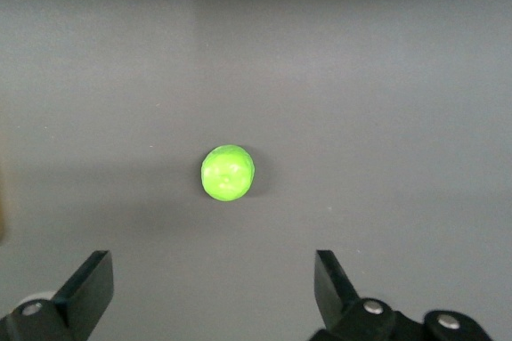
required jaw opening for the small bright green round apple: 3 inches
